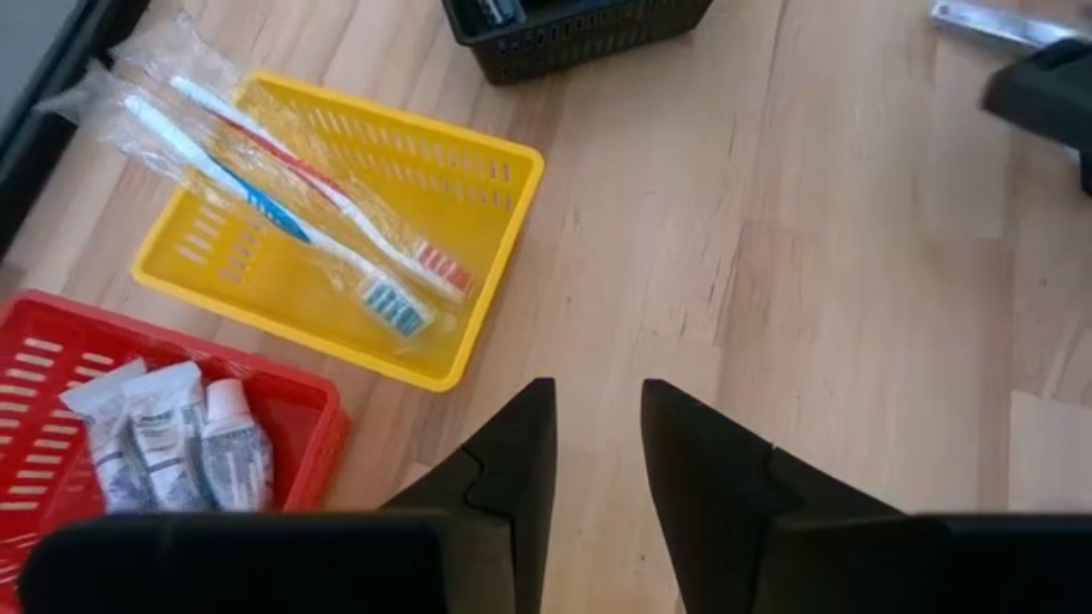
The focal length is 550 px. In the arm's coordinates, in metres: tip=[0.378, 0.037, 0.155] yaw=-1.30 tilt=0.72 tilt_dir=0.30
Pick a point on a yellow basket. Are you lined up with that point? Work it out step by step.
Yellow basket: pixel (342, 222)
Spot straight below the gripper: (584, 477)
Offset right in the picture ≈ -0.113 m
Offset up in the picture ≈ 0.112 m
Picture right, in the arm's axes = (cos(yaw), sin(yaw)) = (cos(-1.30), sin(-1.30)) = (0.267, -0.964)
Picture up, in the arm's axes = (-sin(yaw), cos(yaw)) = (0.964, 0.267)
Move = offset right × picture right + offset up × picture up = -0.113 × (0.267, -0.964) + 0.112 × (0.964, 0.267) = (0.078, 0.139) m
New position = tip + move = (0.378, 0.037) + (0.078, 0.139) = (0.456, 0.176) m
Length of the move = √(0.078² + 0.139²) = 0.159 m
Lined up (within 0.02 m)? 0.159 ≥ 0.02, so no
